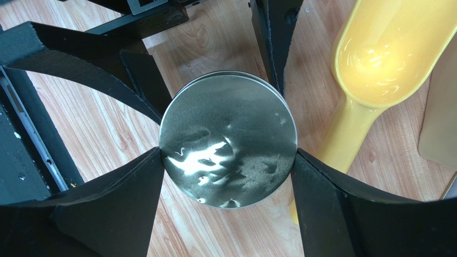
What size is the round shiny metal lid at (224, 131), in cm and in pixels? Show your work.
Actual span ~ 8.0 cm
Endpoints: (206, 74), (249, 205)
Apparent span = sqrt((249 - 206)**2 + (205 - 74)**2) = 138 px
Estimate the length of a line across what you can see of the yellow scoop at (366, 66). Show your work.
Actual span ~ 5.8 cm
Endpoints: (333, 45), (411, 94)
Apparent span = sqrt((411 - 333)**2 + (94 - 45)**2) = 92 px
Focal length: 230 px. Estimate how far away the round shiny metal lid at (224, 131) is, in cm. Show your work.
Distance = focal length * actual span / apparent span = 230 * 8.0 / 138 = 13.3 cm
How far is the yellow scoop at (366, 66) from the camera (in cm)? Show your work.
Distance = focal length * actual span / apparent span = 230 * 5.8 / 92 = 14.5 cm
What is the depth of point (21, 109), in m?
0.234
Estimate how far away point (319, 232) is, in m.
0.098
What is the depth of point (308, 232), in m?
0.111
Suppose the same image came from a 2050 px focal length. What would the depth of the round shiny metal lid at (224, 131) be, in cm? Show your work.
Distance = focal length * actual span / apparent span = 2050 * 8.0 / 138 = 118.8 cm
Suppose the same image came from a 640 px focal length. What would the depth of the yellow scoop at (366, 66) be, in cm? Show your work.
Distance = focal length * actual span / apparent span = 640 * 5.8 / 92 = 40.3 cm
